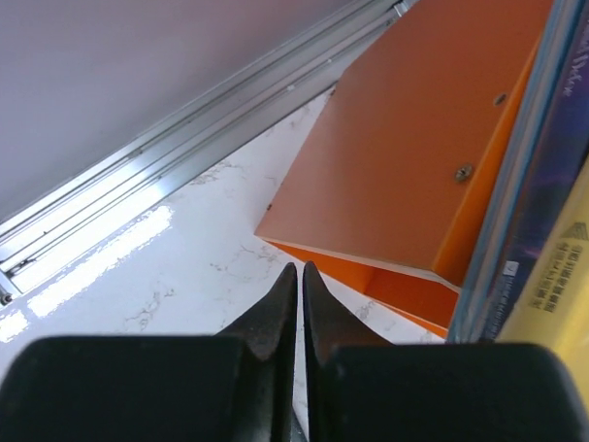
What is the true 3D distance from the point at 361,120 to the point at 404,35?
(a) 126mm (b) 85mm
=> b
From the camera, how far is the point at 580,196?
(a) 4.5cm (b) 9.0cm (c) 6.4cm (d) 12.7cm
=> b
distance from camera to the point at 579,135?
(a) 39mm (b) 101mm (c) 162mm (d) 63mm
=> b
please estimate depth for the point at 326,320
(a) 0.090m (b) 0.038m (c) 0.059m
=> a
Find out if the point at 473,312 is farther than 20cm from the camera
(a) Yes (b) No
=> b
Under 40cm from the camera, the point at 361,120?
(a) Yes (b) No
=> a
